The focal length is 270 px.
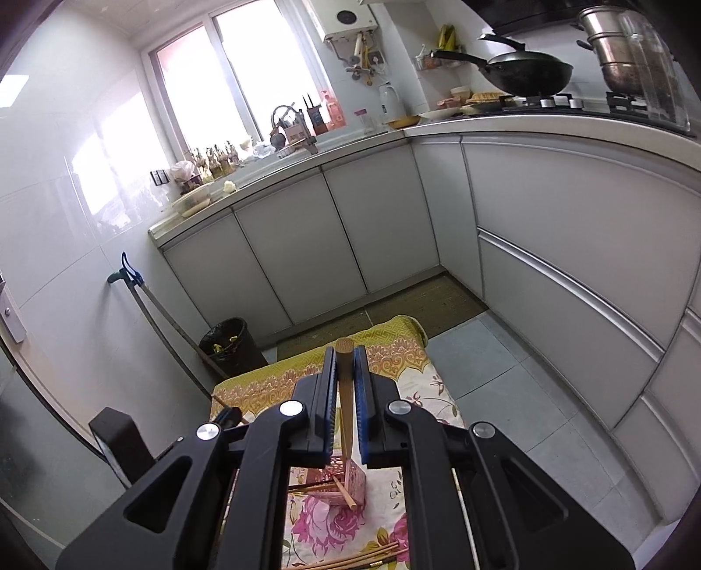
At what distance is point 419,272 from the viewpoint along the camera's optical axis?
1345mm

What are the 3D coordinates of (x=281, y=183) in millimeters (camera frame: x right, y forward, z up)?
(-258, 1016, 429)

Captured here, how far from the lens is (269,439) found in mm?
62

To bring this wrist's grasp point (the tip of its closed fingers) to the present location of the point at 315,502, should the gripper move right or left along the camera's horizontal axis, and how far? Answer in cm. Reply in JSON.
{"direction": "left", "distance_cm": 5.7}

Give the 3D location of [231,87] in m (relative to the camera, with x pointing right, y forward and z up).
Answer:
(-0.744, 1.267, 1.317)

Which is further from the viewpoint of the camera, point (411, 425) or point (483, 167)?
point (483, 167)

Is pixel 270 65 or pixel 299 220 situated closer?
pixel 299 220

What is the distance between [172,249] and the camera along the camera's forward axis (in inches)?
40.48

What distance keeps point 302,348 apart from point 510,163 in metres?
1.161

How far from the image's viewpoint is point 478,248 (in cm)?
89.3

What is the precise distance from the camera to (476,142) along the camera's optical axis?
61.9 centimetres

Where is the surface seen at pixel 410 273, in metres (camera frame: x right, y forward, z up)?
(0.329, 1.338, 0.083)

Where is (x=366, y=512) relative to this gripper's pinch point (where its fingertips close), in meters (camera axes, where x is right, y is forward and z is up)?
(0.035, 0.221, -0.350)

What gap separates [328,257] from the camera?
1205 mm

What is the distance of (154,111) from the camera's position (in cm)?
116.1

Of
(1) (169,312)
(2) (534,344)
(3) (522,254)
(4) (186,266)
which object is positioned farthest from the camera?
(4) (186,266)

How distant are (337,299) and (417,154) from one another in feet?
2.538

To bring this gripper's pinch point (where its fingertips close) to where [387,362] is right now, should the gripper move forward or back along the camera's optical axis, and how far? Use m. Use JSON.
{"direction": "forward", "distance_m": 0.503}

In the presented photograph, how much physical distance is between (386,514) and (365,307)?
1.098m

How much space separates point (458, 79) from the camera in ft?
3.513

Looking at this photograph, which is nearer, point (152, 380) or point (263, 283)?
point (152, 380)

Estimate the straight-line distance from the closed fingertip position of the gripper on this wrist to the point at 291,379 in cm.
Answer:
60.7

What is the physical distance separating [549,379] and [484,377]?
0.803 ft

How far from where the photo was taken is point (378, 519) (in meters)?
0.332

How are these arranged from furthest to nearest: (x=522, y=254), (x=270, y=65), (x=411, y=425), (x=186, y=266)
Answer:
(x=270, y=65)
(x=186, y=266)
(x=522, y=254)
(x=411, y=425)

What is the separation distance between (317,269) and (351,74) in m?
1.221

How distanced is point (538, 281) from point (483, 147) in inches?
15.89
